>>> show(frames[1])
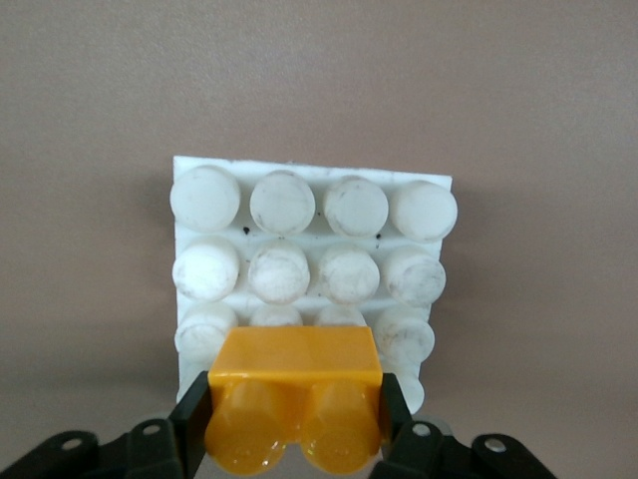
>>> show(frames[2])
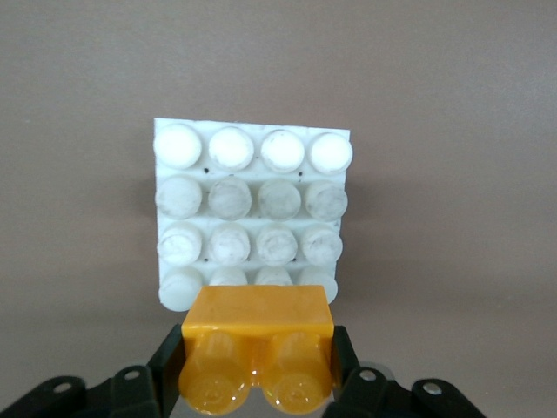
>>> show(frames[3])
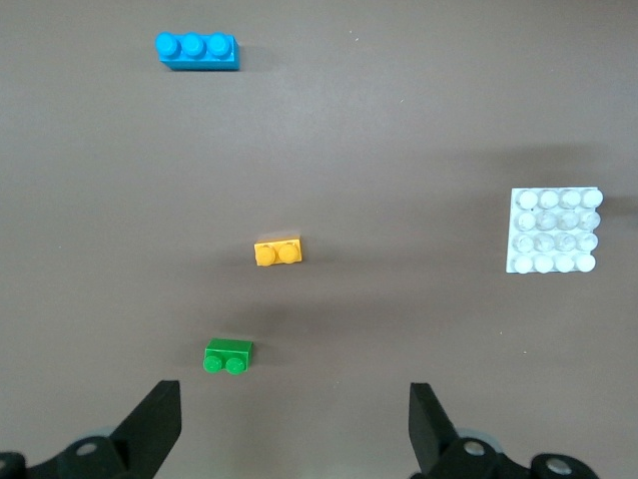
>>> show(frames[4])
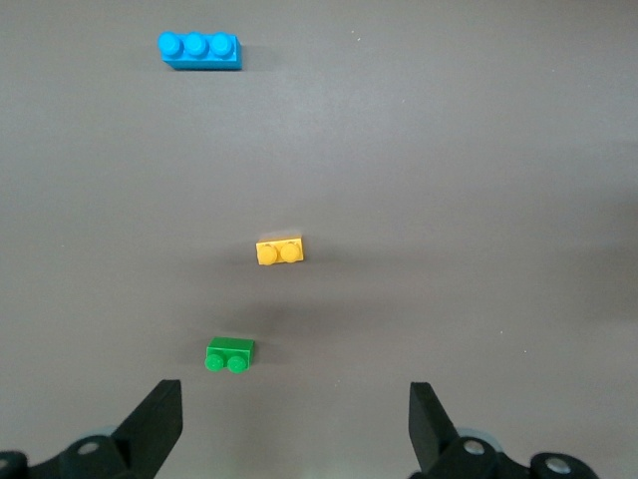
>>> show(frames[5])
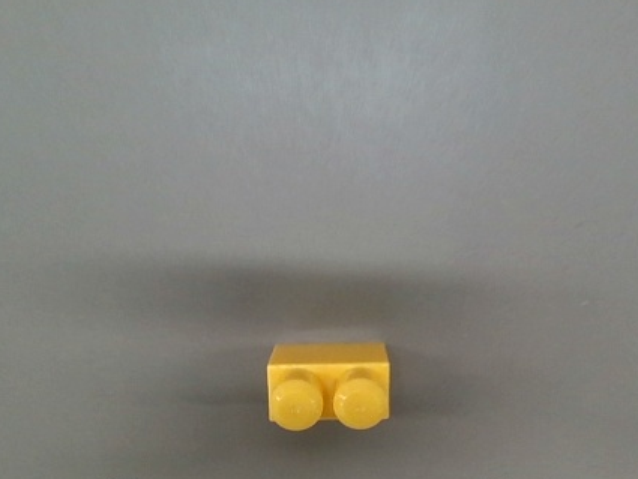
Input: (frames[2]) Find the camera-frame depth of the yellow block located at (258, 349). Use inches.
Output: 5.3
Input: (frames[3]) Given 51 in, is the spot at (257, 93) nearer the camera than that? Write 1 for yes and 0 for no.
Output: 1
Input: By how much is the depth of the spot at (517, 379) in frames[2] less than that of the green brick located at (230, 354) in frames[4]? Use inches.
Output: 9.2
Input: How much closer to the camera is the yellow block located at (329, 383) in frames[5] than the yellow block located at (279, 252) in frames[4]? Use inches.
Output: 9.3
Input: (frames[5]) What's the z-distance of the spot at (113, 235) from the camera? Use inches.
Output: 12.7
